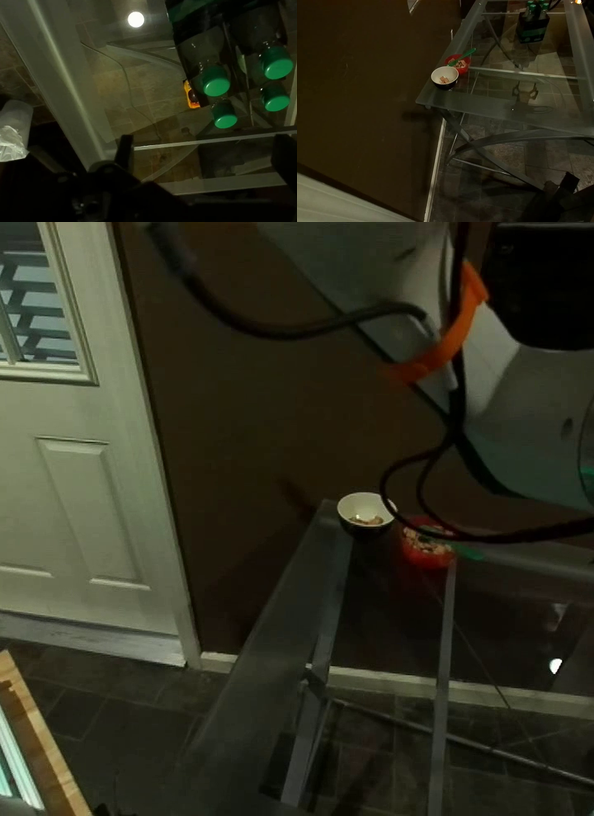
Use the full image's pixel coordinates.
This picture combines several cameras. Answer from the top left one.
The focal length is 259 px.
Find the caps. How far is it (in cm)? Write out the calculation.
Position in the image: (276, 67)
Edge pixels: (267, 46), (283, 77)
Apparent size = sqrt((283 - 267)^2 + (77 - 46)^2) = 35 px
Real size: about 3.2 cm
Depth = focal length * real size / apparent size = 259 * 3.2 / 35 = 23.7 cm
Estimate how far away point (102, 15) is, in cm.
38.2
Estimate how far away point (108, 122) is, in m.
0.57
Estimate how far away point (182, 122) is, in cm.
59.2
